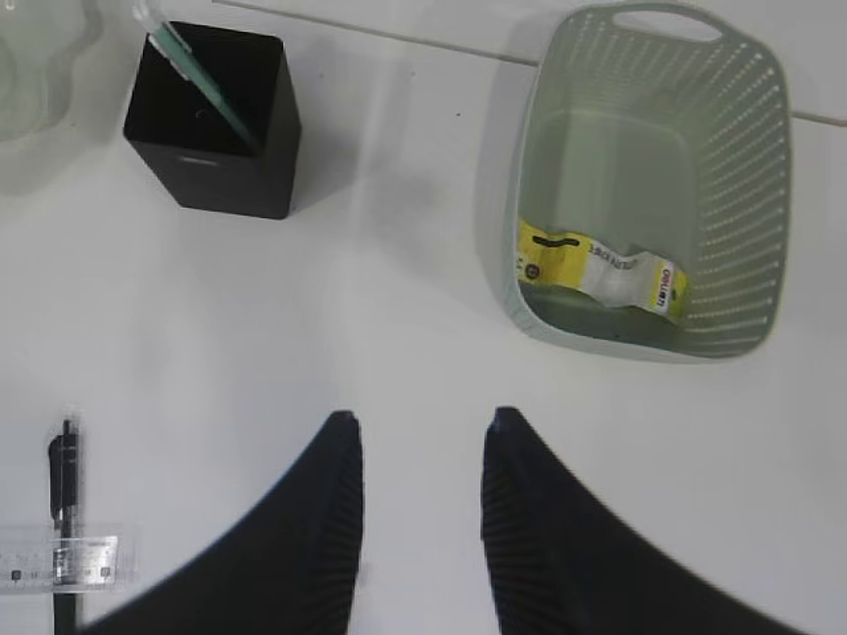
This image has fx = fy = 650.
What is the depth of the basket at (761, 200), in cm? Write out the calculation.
Actual span ~ 16.1 cm
Opposite edges: (513, 158), (790, 201)
Span in the image = sqrt((790 - 513)**2 + (201 - 158)**2) = 280 px
Distance from the camera = focal length * actual span / span in the image = 650 * 16.1 / 280 = 37.4 cm
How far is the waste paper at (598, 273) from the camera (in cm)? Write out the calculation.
Actual span ~ 3.6 cm
Opposite edges: (592, 298), (605, 246)
Span in the image = sqrt((605 - 592)**2 + (298 - 246)**2) = 54 px
Distance from the camera = focal length * actual span / span in the image = 650 * 3.6 / 54 = 43.3 cm
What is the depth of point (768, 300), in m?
0.362
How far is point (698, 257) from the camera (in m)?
0.448
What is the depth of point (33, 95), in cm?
45.4
